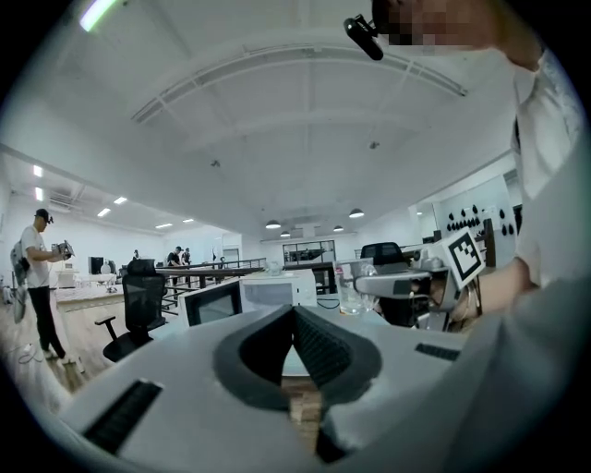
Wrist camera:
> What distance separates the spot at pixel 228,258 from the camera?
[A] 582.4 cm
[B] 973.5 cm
A
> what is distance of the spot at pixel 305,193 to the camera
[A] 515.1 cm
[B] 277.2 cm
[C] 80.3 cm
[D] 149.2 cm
A
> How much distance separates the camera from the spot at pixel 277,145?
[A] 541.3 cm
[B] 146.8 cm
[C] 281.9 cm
C
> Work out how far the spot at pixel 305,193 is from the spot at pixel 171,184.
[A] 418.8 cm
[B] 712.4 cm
A
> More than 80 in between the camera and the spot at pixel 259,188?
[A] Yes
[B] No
A
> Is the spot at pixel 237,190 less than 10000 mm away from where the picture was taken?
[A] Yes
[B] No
A
